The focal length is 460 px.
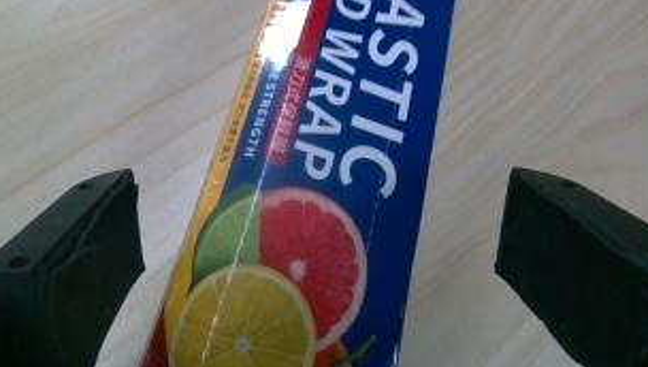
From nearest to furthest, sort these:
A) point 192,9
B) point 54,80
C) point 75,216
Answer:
point 75,216, point 54,80, point 192,9

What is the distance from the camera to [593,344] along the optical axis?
0.255ft

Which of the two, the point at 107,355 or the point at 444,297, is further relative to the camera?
the point at 444,297

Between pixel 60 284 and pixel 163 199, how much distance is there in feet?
0.28

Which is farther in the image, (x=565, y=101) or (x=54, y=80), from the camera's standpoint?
(x=565, y=101)

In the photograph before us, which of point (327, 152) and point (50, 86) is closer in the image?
point (327, 152)

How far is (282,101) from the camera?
107 millimetres

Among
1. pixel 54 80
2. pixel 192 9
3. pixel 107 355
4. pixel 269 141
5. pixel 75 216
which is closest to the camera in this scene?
pixel 75 216

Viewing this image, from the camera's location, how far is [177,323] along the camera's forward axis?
8.9cm

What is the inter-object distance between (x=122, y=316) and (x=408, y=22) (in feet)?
0.39

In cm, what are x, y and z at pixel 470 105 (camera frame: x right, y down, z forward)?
(5.7, -3.1, 18.8)

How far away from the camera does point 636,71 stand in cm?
21.4

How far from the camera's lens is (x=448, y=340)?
6.19 inches

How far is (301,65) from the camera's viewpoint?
4.37 inches

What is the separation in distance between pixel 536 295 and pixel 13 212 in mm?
144

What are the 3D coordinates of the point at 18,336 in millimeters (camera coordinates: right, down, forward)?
(-43, 22, 62)

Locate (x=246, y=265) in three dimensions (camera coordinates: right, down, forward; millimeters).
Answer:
(-16, 17, 94)

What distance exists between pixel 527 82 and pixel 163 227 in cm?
15.5

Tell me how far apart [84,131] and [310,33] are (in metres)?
0.09

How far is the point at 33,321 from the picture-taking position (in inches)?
2.39

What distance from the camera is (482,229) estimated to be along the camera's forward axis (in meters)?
0.17

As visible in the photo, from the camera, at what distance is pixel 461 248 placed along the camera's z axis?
0.17 metres

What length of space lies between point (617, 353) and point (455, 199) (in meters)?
0.10
